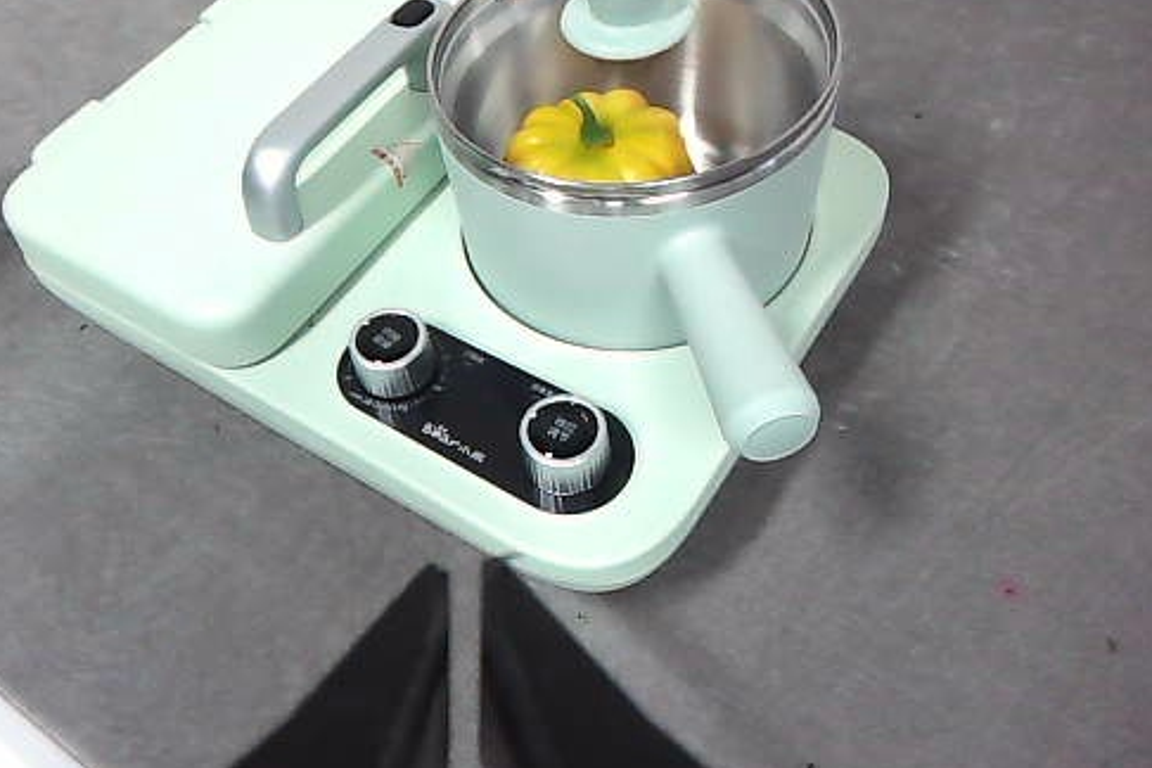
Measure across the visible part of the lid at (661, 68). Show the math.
Actual span ≈ 15.2 cm
Edges: (432, 83), (837, 58)
Apparent span = √((837 - 432)² + (83 - 58)²) = 406 px
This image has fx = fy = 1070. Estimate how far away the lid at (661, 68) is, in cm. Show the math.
Depth = focal length × actual span / apparent span = 1070 × 15.2 / 406 = 40.1 cm
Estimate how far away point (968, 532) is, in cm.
42.5
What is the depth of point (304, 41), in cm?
53.8
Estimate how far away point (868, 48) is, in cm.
60.6
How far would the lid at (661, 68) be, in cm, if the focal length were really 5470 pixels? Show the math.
Depth = focal length × actual span / apparent span = 5470 × 15.2 / 406 = 204.8 cm
